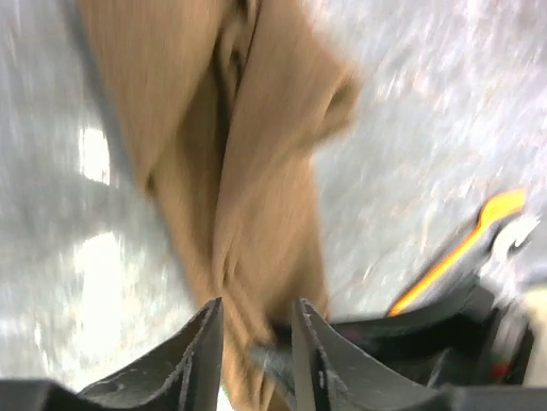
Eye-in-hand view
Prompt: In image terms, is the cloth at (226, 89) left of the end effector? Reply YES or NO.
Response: YES.

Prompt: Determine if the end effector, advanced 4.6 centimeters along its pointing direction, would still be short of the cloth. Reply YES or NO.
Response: YES.

